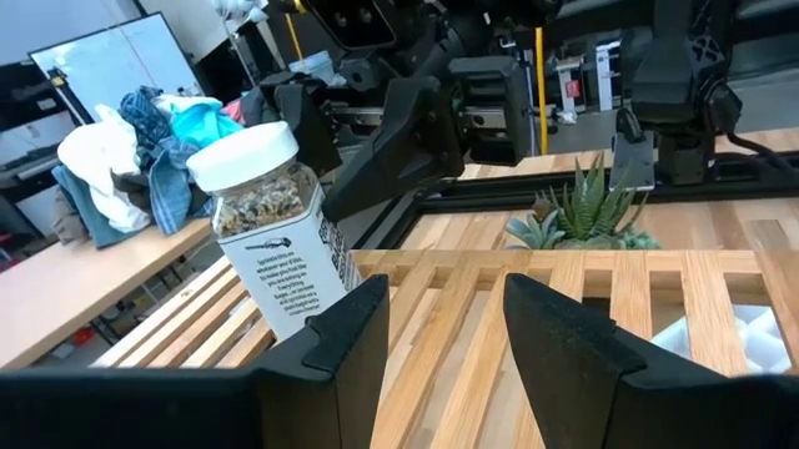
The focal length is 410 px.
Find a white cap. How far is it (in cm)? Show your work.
Pixel: (245, 155)
Edge pixels: (193, 177), (292, 135)
Apparent size = √((292 - 193)² + (177 - 135)²) = 108 px
True size ≈ 4.5 cm
Depth = focal length · true size / apparent size = 410 · 4.5 / 108 = 17.1 cm
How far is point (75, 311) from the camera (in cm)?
82.8
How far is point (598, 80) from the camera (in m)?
2.838
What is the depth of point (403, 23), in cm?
20.7
